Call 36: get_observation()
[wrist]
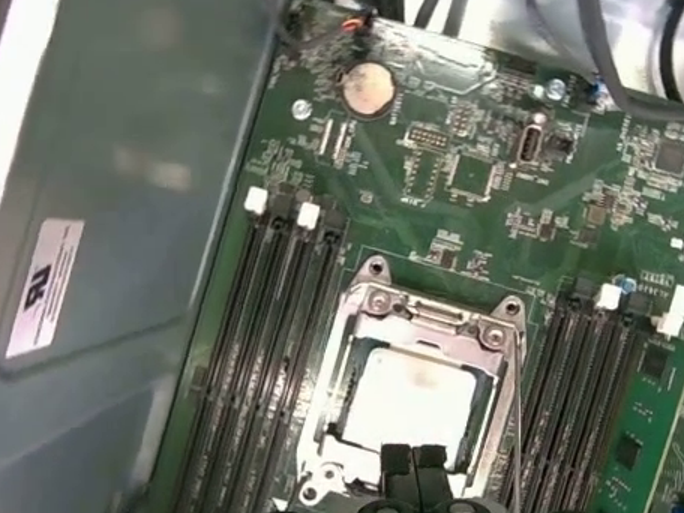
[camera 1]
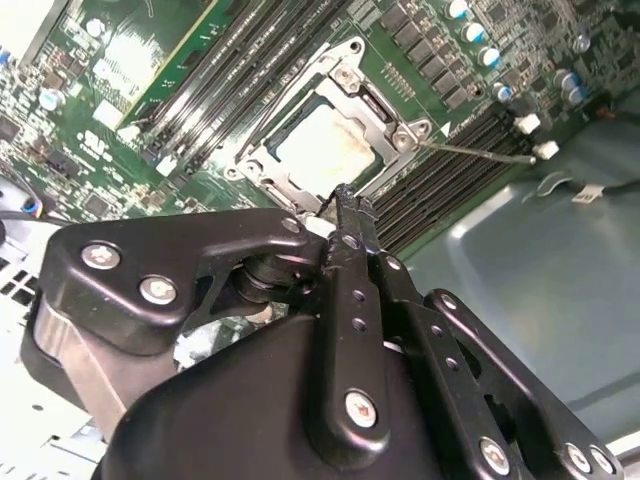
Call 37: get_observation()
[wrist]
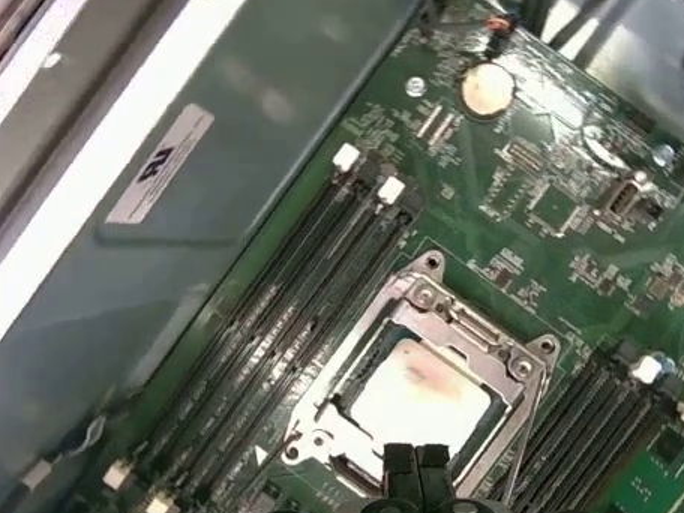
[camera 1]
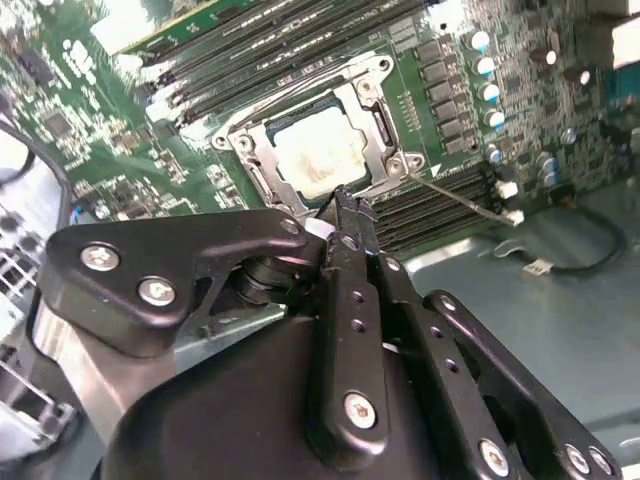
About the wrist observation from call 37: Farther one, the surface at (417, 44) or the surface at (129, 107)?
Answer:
The more distant is the surface at (417, 44).
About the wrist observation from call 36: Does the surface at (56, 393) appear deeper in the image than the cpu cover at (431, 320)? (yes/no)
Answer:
No.
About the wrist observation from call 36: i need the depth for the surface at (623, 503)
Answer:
Depth: 207 mm.
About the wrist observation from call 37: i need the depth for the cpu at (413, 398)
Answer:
I'd say 226 mm.
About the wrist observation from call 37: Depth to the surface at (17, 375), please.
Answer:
About 141 mm.
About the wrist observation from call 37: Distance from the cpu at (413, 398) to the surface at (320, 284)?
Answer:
They're about 56 mm apart.
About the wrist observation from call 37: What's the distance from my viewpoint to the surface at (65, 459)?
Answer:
That's 219 mm.
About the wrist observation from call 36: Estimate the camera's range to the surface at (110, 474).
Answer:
213 mm.
